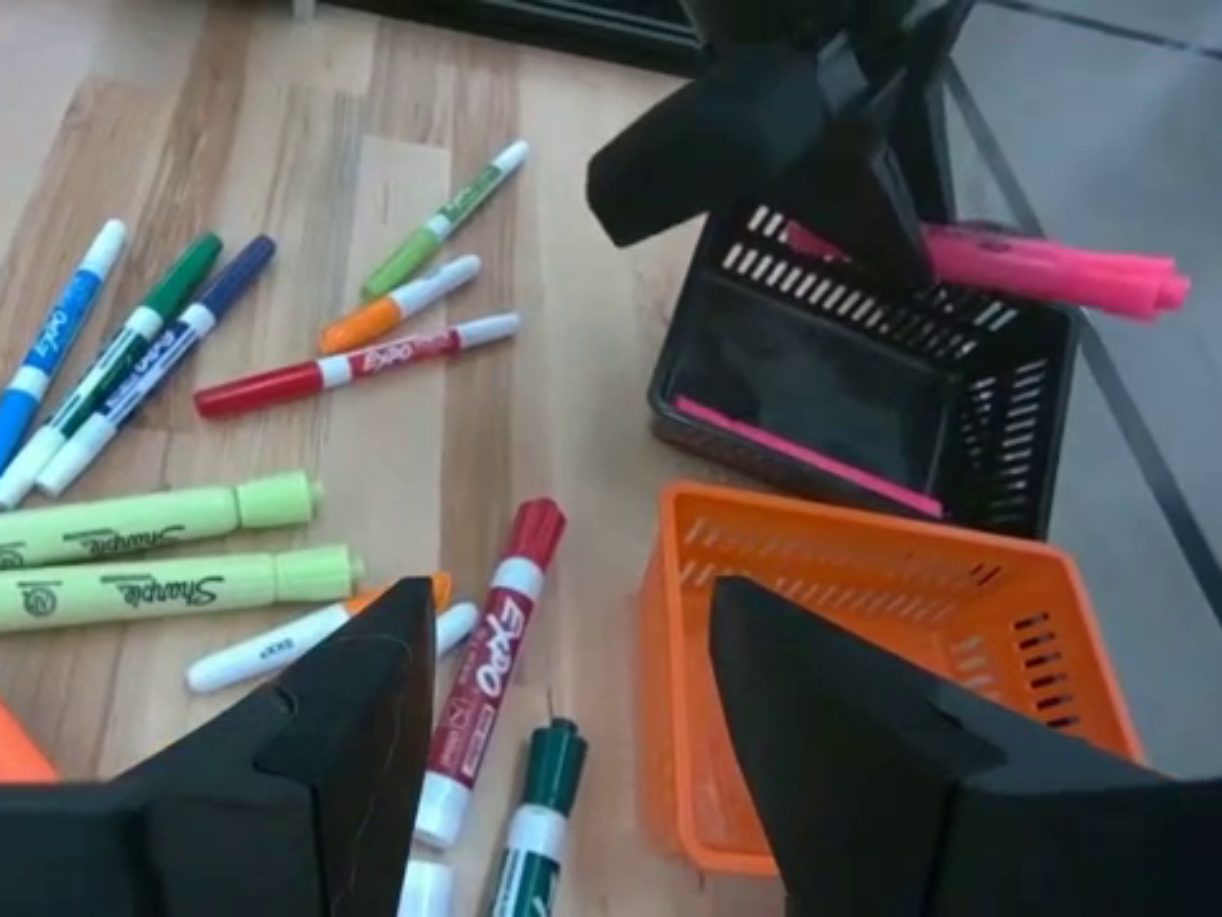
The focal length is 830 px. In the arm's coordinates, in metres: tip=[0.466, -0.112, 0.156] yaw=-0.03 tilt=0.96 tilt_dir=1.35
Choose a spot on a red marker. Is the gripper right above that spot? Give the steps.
Red marker: at (291, 383)
Going straight down, the gripper lands at: (384, 822)
Offset right in the picture ≈ -0.047 m
Offset up in the picture ≈ 0.148 m
Picture right, in the arm's axes = (cos(yaw), sin(yaw)) = (cos(-0.03), sin(-0.03)) = (1.000, -0.030)
Picture up, in the arm's axes = (-sin(yaw), cos(yaw)) = (0.030, 1.000)
Move = offset right · picture right + offset up · picture up = -0.047 · (1.000, -0.030) + 0.148 · (0.030, 1.000) = (-0.043, 0.149) m
Goal = tip + move = (0.466, -0.112) + (-0.043, 0.149) = (0.423, 0.037) m
Distance to move = √((-0.043)² + 0.149²) = 0.155 m
Lined up (within 0.02 m)? 0.155 ≥ 0.02, so no
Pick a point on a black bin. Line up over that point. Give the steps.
Black bin: at (874, 390)
Going straight down, the gripper lands at: (384, 822)
Offset right in the picture ≈ 0.211 m
Offset up in the picture ≈ 0.191 m
Picture right, in the arm's axes = (cos(yaw), sin(yaw)) = (cos(-0.03), sin(-0.03)) = (1.000, -0.030)
Picture up, in the arm's axes = (-sin(yaw), cos(yaw)) = (0.030, 1.000)
Move = offset right · picture right + offset up · picture up = 0.211 · (1.000, -0.030) + 0.191 · (0.030, 1.000) = (0.217, 0.185) m
Goal = tip + move = (0.466, -0.112) + (0.217, 0.185) = (0.683, 0.073) m
Distance to move = √(0.217² + 0.185²) = 0.285 m
Lined up before moving (within 0.02 m)? 0.285 ≥ 0.02, so no
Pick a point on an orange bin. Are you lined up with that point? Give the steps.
Orange bin: at (958, 597)
Going straight down, the gripper lands at: (384, 822)
Offset right in the picture ≈ 0.201 m
Offset up in the picture ≈ 0.079 m
Picture right, in the arm's axes = (cos(yaw), sin(yaw)) = (cos(-0.03), sin(-0.03)) = (1.000, -0.030)
Picture up, in the arm's axes = (-sin(yaw), cos(yaw)) = (0.030, 1.000)
Move = offset right · picture right + offset up · picture up = 0.201 · (1.000, -0.030) + 0.079 · (0.030, 1.000) = (0.203, 0.073) m
Goal = tip + move = (0.466, -0.112) + (0.203, 0.073) = (0.669, -0.039) m
Distance to move = √(0.203² + 0.073²) = 0.216 m
Lined up (within 0.02 m)? 0.216 ≥ 0.02, so no
